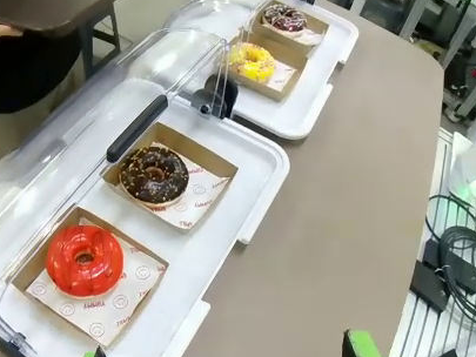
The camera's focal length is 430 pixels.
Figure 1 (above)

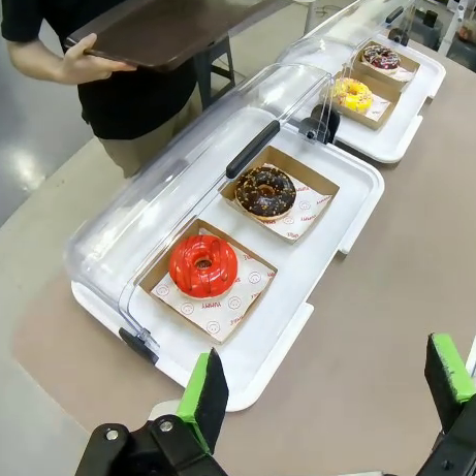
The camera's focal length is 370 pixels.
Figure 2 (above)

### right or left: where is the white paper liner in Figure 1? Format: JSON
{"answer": "left"}

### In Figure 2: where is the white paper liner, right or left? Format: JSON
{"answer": "right"}

